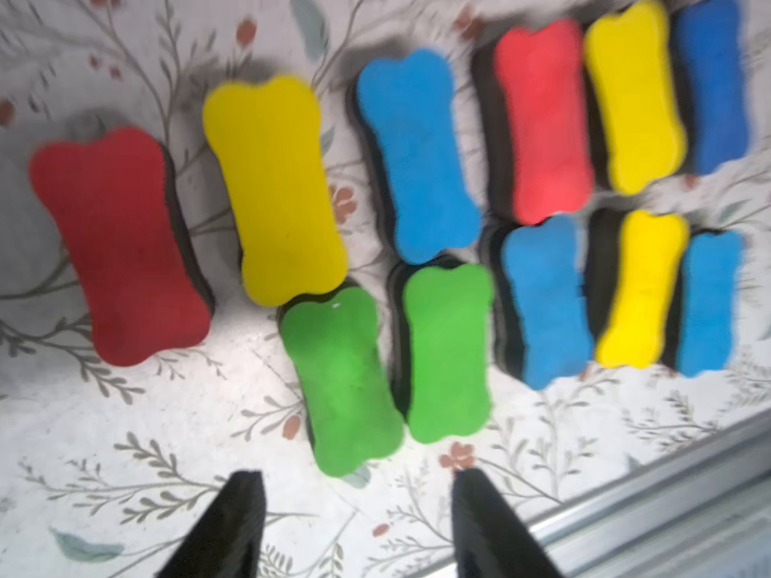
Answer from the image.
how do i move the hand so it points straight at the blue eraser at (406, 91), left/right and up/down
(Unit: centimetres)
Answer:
1.9 centimeters right, 7.4 centimeters up
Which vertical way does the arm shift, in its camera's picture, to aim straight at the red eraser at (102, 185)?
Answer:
up
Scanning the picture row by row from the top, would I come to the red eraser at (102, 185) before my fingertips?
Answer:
yes
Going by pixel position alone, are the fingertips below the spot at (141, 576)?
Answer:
no
